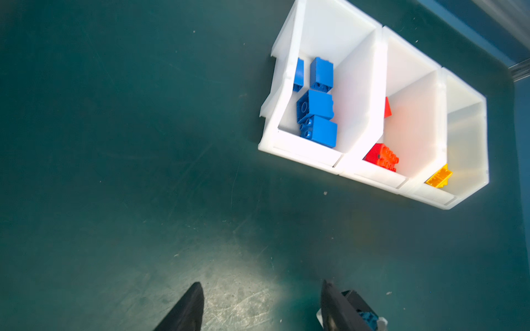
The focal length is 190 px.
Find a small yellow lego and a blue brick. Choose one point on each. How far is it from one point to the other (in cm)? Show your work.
Small yellow lego: pixel (437, 181), depth ~ 31.3 cm
Blue brick: pixel (321, 78), depth ~ 27.5 cm
Offset in the image plane ~ 25.2 cm
Depth offset = 31.3 - 27.5 = 3.8 cm
Total distance = sqrt(offset in the image plane**2 + depth offset**2) = sqrt(25.2**2 + 3.8**2) = 25.5 cm
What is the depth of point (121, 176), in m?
0.193
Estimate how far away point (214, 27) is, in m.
0.246
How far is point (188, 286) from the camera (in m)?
0.202
